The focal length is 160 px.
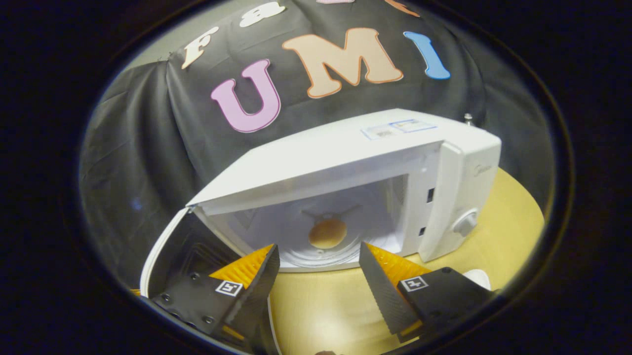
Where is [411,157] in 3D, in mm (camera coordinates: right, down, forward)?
(87, -26, 124)

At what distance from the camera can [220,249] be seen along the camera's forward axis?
20.2 cm

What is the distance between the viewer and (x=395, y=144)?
0.133 meters

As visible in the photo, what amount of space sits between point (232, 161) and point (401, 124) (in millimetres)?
581

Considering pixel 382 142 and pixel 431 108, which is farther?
pixel 431 108

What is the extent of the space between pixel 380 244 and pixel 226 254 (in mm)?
271

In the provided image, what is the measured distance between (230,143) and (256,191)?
19.32 inches

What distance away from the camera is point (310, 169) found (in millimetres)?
139

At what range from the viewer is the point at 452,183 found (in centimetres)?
11.3

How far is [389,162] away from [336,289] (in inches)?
10.28

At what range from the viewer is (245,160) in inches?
11.24

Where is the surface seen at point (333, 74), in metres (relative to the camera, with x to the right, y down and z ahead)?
(0.055, -0.406, 0.407)

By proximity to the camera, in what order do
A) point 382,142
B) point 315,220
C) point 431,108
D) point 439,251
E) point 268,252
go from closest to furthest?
point 268,252
point 382,142
point 439,251
point 315,220
point 431,108

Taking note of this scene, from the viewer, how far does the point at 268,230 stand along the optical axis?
340mm

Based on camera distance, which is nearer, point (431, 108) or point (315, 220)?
point (315, 220)

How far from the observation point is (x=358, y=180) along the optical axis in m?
0.138

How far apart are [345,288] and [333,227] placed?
14.7cm

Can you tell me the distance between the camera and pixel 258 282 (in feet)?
0.255

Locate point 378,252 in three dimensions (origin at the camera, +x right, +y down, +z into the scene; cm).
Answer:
(5.2, 6.8, 11.3)

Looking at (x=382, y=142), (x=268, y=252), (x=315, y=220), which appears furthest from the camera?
(x=315, y=220)

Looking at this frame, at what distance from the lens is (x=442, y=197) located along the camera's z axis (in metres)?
0.134

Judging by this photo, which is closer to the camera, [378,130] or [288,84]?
[378,130]
